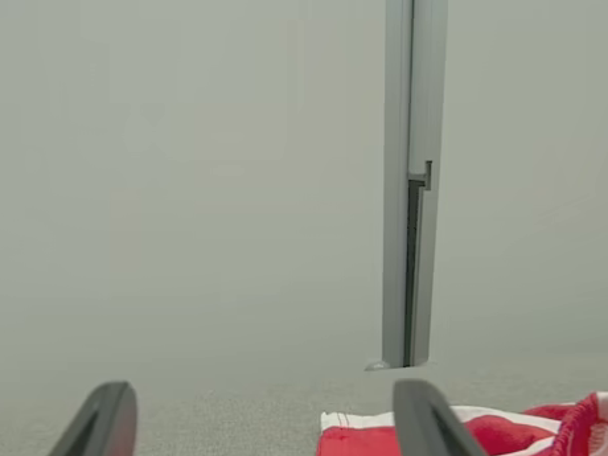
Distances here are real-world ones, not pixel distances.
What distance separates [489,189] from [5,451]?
63.0 centimetres

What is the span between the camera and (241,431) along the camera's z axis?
42.7 centimetres

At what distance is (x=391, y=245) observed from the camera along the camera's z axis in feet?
2.786

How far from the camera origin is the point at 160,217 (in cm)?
80.8

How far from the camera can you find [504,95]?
0.813 m

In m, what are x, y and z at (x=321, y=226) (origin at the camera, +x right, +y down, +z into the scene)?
(0.022, 0.000, 0.833)

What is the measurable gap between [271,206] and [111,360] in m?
0.290

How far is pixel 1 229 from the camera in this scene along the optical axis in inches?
31.00

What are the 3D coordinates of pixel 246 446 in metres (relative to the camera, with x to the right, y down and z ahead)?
(-0.037, 0.141, 0.406)

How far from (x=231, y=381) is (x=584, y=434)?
2.108ft

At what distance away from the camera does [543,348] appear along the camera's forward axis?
0.877 m

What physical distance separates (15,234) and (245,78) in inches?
13.14

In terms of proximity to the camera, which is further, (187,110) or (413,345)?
(413,345)

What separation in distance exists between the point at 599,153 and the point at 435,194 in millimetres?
206

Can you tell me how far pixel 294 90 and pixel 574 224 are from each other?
0.390 meters

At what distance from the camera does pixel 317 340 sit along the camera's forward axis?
86.2 cm

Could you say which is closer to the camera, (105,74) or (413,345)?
(105,74)

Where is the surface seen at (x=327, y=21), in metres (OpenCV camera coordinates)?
(0.025, -0.228, 0.790)

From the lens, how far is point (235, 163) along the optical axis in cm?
80.6

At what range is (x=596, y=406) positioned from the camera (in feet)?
0.865
